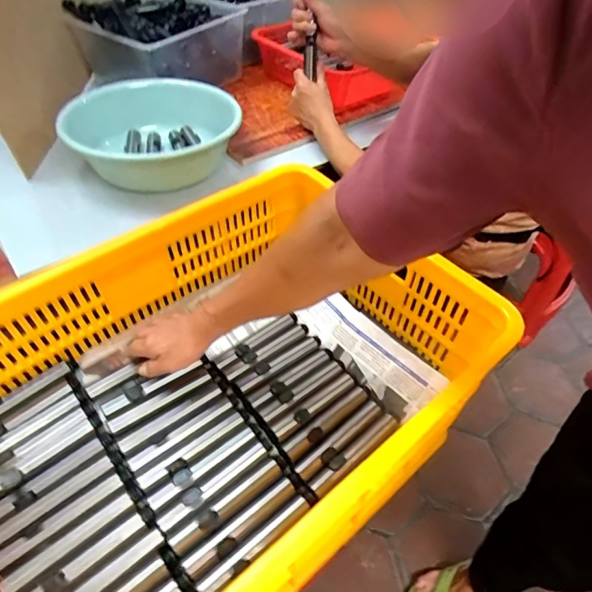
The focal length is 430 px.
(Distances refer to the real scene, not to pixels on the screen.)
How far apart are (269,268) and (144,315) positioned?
0.334 metres

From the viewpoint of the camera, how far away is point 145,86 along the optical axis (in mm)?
818

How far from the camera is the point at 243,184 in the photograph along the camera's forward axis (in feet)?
2.087

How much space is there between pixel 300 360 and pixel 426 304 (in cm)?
19.2

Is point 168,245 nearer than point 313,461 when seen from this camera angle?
No

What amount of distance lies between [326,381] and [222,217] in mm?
283

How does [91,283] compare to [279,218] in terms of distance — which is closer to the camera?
[91,283]

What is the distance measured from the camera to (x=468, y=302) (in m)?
0.526

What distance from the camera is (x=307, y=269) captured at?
14.94 inches

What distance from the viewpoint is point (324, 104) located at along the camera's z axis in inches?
32.61

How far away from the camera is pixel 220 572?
44.3cm

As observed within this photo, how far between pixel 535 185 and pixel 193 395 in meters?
0.478

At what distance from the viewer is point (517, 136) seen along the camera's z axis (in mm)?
211

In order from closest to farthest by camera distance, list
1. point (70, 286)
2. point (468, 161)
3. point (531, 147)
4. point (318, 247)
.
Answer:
point (531, 147) < point (468, 161) < point (318, 247) < point (70, 286)

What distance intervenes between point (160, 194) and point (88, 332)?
0.937 ft

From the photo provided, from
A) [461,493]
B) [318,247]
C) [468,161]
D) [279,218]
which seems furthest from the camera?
[461,493]

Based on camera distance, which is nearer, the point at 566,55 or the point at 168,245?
the point at 566,55

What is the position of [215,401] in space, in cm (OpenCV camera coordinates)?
(-10.8, 14.1, 57.1)

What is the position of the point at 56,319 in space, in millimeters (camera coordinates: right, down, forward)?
(-312, 31, 557)

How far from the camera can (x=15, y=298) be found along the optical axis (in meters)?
0.499

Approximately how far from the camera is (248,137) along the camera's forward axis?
84.2 centimetres

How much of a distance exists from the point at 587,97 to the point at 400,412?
460 mm

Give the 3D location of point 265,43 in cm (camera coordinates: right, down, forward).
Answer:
(-7.3, -60.9, 103.1)
